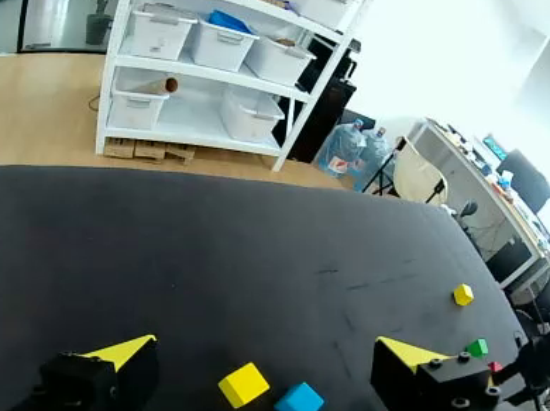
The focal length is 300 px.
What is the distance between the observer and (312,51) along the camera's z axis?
177.7cm

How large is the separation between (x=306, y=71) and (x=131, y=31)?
1.060m

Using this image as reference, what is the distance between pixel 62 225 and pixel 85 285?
3.33 inches

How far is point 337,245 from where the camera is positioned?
46.4cm

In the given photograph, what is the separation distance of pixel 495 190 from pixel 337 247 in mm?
2220

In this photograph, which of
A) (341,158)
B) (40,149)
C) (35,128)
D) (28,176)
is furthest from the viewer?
(341,158)

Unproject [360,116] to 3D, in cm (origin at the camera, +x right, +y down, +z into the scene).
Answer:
(72.7, -77.3, 239.2)

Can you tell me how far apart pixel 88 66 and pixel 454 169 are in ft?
12.214

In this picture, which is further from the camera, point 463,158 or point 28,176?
point 463,158

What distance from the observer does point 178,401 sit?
208mm

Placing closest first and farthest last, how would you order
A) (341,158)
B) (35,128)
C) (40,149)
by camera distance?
(40,149) < (35,128) < (341,158)

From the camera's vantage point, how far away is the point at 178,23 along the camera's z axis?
1.084 meters

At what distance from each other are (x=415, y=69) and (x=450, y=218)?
76.47 inches

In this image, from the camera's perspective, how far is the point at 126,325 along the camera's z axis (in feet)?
0.778

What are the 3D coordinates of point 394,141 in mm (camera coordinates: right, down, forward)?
(1158, -641, 2694)

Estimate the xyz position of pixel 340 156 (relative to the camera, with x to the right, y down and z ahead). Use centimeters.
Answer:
(47.9, -36.1, 212.6)

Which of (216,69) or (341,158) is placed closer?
(216,69)

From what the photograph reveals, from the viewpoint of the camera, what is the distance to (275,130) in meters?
1.993

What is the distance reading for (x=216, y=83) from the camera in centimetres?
181.5

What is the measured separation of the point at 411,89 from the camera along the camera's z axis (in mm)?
2308

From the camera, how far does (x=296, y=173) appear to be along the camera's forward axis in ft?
6.688

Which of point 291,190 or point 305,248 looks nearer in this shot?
point 305,248

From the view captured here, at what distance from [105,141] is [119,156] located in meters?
0.121
